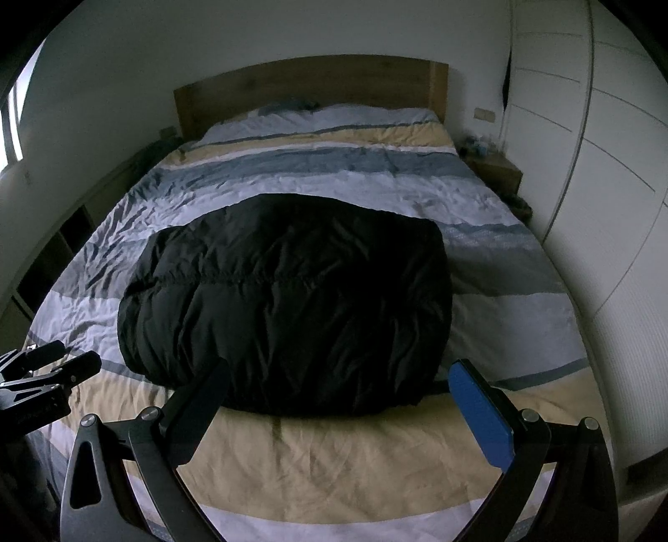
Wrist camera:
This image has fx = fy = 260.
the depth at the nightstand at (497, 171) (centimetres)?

about 126.2 centimetres

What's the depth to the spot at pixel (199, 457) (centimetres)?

about 25.2 centimetres

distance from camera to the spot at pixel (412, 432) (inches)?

about 11.6 inches

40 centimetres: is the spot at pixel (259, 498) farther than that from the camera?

no

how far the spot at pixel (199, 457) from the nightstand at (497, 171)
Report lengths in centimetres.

about 180.8 centimetres

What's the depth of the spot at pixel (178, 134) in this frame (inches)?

about 55.1 inches

